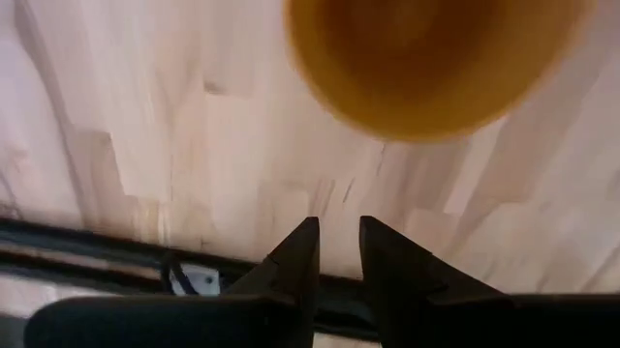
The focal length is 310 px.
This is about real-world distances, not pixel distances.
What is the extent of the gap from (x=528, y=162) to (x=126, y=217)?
0.365 metres

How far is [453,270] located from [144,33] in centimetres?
24.8

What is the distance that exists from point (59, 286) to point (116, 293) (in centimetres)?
8.9

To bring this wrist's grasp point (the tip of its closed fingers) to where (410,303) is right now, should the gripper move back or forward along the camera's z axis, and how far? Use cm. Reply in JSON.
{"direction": "back", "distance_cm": 4.6}

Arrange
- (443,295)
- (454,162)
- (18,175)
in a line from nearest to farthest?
(443,295) < (454,162) < (18,175)

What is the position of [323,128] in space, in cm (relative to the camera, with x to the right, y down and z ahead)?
(0.8, -3.8, 24.2)

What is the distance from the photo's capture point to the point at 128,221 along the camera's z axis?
0.318 metres

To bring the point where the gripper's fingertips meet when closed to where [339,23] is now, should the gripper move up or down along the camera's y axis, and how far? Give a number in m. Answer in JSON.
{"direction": "up", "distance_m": 0.115}

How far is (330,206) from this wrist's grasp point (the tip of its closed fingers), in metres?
0.169

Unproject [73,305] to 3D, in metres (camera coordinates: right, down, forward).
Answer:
(-0.026, 0.014, 0.033)

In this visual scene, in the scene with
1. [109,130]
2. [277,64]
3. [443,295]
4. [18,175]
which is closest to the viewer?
[443,295]

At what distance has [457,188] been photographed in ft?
0.835

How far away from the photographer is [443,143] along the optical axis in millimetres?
237

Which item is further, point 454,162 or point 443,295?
point 454,162

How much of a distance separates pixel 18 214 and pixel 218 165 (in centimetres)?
24.6

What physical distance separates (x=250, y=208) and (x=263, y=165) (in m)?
0.048

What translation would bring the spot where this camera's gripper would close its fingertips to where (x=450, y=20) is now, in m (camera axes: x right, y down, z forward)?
(0.075, -0.116, 0.082)

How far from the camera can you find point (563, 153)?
22.9cm

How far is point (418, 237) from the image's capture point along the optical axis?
0.284m

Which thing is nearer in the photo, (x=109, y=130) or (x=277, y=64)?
(x=277, y=64)

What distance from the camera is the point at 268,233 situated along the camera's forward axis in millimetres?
302

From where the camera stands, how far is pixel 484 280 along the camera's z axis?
0.301 metres

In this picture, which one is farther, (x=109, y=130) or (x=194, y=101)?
(x=109, y=130)

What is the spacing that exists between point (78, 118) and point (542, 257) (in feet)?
1.390

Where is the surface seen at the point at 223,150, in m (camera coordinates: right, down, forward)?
(-0.075, -0.023, 0.262)

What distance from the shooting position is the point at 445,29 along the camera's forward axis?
0.194m

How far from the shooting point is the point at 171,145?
26.6cm
